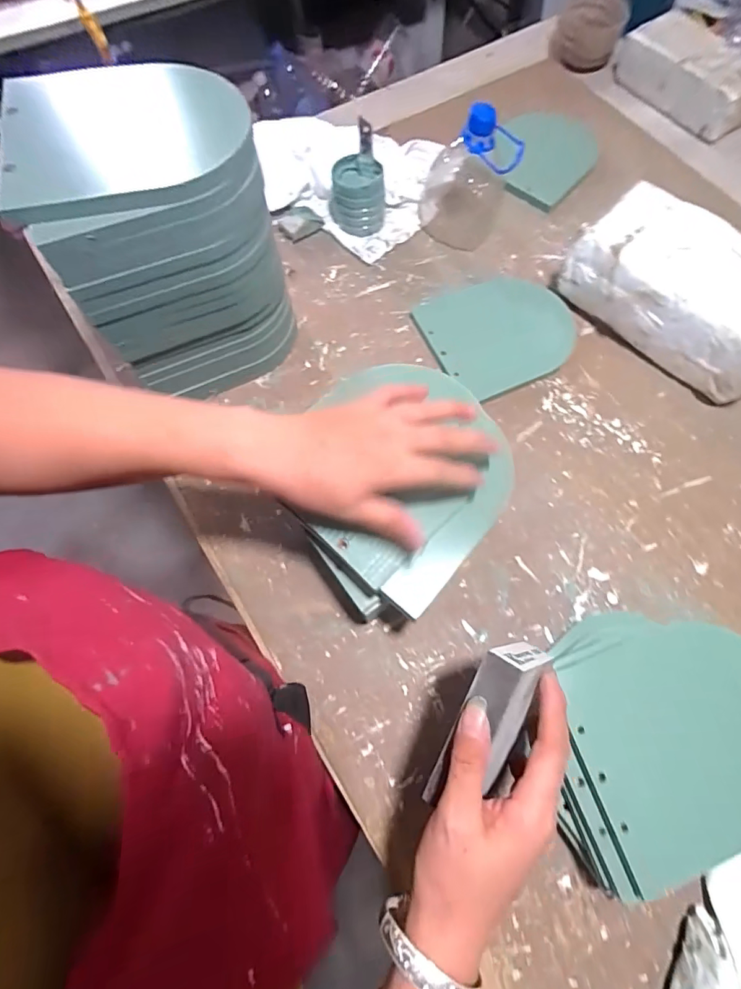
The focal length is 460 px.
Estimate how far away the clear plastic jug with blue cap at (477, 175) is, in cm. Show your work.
Opposite edges: (493, 106), (432, 238)
Real span ≈ 17.9 cm
Span in pixels = √((493 - 432)² + (238 - 106)²) = 145 px
Depth = focal length · real span / span in pixels = 460 · 17.9 / 145 = 56.8 cm
